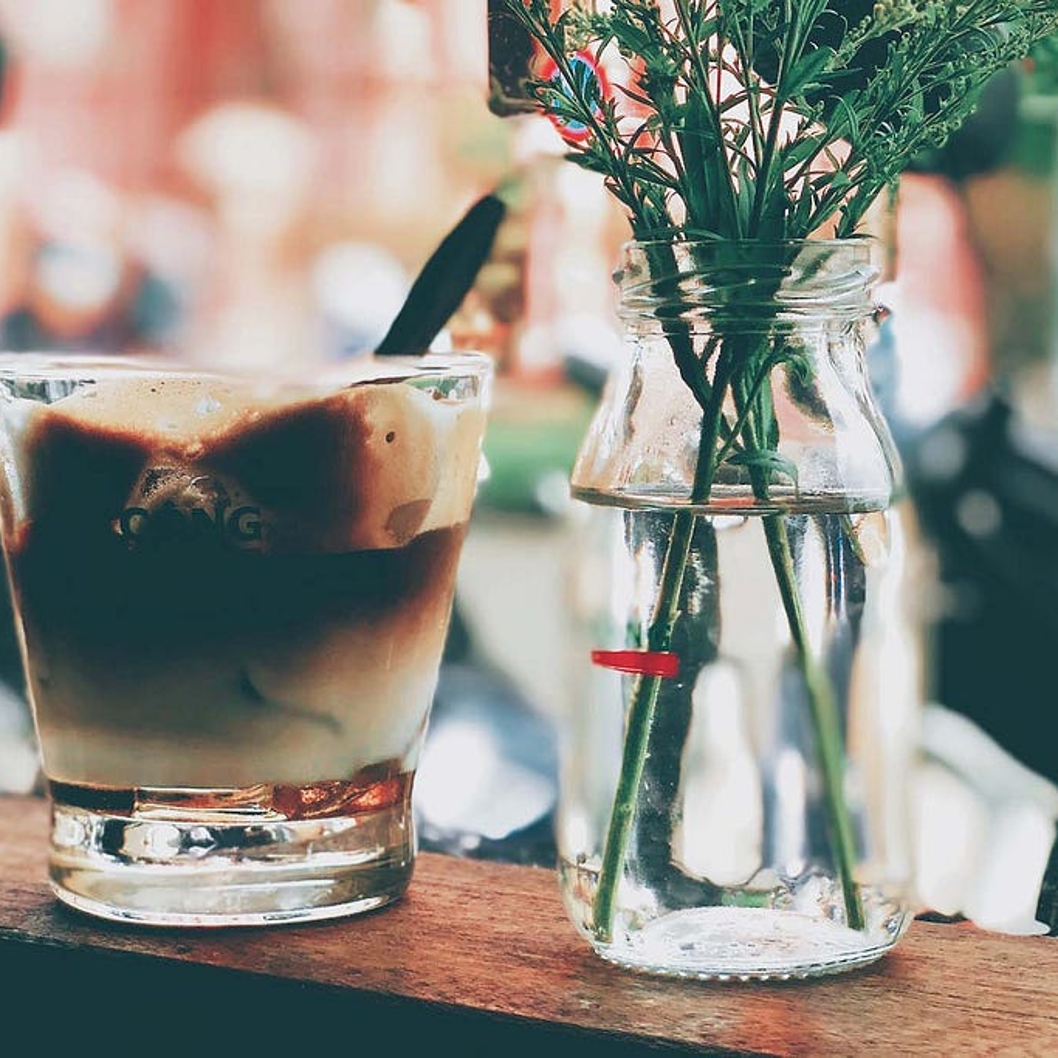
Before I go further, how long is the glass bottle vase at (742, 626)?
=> 11.8 cm
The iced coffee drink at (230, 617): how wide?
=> 9.3 cm
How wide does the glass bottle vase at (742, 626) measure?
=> 5.3 cm
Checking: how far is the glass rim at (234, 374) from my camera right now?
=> 38.0 cm
